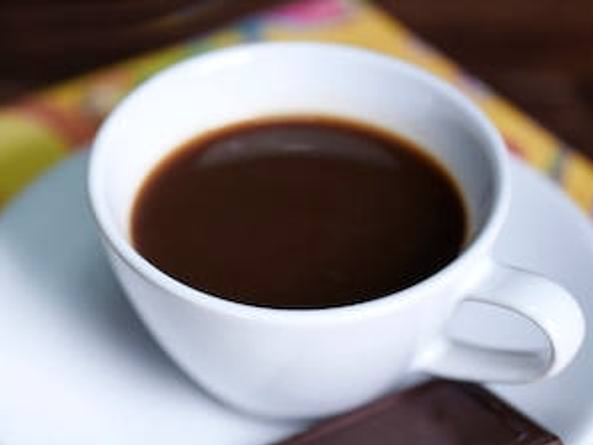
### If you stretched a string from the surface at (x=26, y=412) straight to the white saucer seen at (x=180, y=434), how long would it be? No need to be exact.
3 centimeters.

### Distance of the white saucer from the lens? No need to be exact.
42 centimeters.

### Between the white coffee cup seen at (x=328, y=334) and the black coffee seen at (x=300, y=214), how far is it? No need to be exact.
4 centimeters.

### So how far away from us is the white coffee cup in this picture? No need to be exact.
39 centimeters.

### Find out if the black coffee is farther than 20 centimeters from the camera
Yes.

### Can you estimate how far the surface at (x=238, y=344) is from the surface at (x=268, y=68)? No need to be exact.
7 centimeters.

